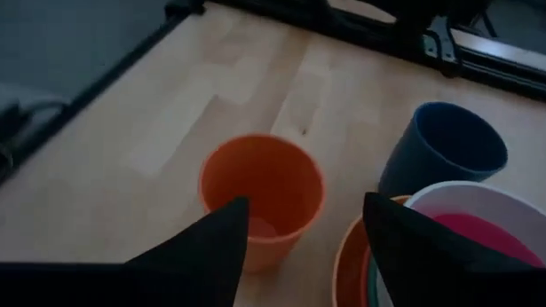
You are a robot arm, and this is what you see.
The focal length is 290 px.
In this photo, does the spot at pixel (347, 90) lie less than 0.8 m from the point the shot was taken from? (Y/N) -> Y
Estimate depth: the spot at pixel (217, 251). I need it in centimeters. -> ~7 cm
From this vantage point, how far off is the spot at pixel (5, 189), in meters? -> ~0.26 m
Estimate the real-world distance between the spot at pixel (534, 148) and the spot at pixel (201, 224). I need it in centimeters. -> ~51 cm
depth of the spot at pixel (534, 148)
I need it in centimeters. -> ~40 cm
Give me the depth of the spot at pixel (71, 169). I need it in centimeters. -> ~28 cm
